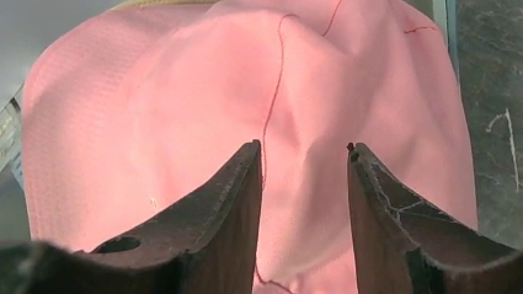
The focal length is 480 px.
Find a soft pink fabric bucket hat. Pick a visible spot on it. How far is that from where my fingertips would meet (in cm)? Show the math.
Where the fingertips would meet: pixel (304, 159), depth ≈ 14.9 cm
Soft pink fabric bucket hat: pixel (286, 91), depth ≈ 18.8 cm
Forward = object depth - fingertip depth = 18.8 - 14.9 = 3.9 cm
Right of the fingertips ≈ -0.7 cm
Down from the fingertips ≈ -2.2 cm
Total distance = sqrt(forward^2 + right^2 + down^2) = sqrt(3.9^2 + (-0.7)^2 + (-2.2)^2) = 4.5 cm
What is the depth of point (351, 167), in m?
0.127
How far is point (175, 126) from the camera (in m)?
0.199
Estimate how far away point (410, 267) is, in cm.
6.1
